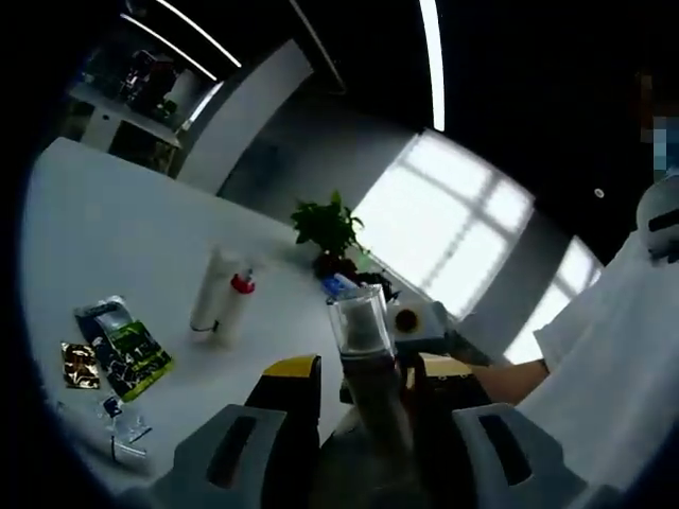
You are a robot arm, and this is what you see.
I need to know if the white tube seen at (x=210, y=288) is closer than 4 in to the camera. no
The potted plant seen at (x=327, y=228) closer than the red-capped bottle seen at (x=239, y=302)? no
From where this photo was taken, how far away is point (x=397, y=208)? The depth is 242.9 cm.
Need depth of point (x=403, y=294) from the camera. Roughly 230.1 cm from the viewpoint.
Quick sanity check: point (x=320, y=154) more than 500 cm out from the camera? no
